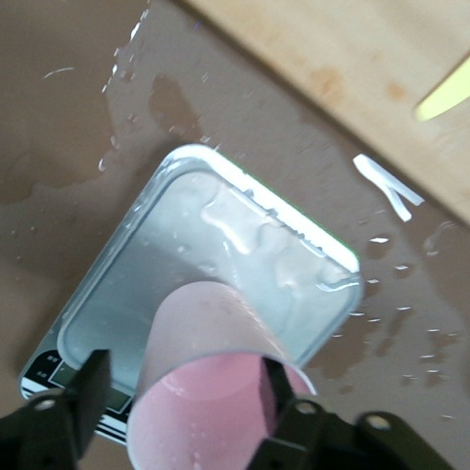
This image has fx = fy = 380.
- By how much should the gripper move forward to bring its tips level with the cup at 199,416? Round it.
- roughly 2 centimetres
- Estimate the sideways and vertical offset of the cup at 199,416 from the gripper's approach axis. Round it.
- right by 1 centimetre; down by 3 centimetres
